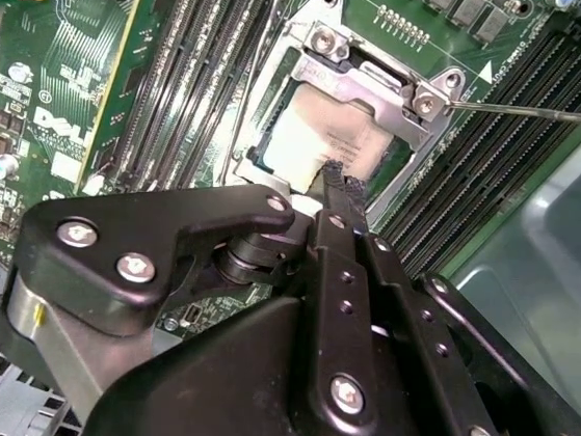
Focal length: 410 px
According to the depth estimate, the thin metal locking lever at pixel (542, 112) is 0.12 m from the camera.
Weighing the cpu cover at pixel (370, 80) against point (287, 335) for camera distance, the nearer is point (287, 335).
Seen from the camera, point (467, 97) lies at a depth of 0.16 m.
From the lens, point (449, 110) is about 0.16 m away.
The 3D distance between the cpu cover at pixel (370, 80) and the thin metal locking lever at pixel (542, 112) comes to 0.06 m.
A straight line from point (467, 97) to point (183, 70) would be 0.11 m long.
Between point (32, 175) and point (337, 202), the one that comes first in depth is point (337, 202).
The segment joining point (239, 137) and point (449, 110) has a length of 0.09 m.
